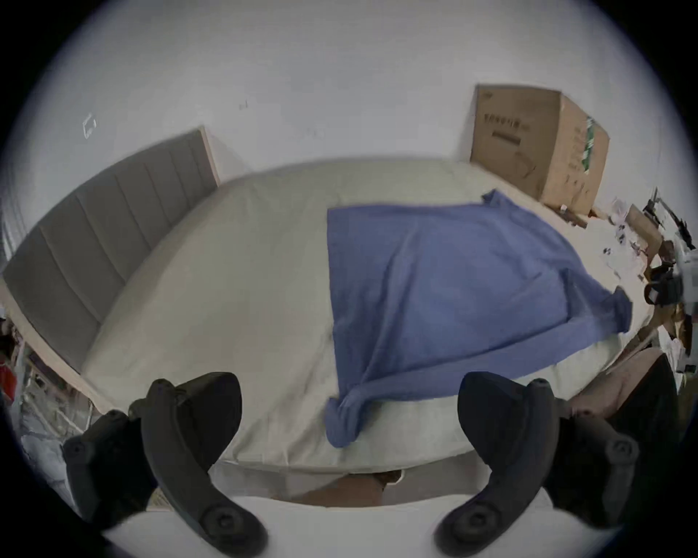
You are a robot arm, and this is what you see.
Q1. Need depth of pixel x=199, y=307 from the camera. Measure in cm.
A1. 30.3cm.

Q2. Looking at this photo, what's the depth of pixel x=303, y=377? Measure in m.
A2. 0.216m.

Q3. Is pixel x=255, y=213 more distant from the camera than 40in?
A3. Nope.

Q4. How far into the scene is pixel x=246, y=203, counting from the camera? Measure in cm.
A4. 62.0cm.

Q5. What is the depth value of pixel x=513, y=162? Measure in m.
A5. 0.654m.

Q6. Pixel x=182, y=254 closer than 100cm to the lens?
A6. Yep.

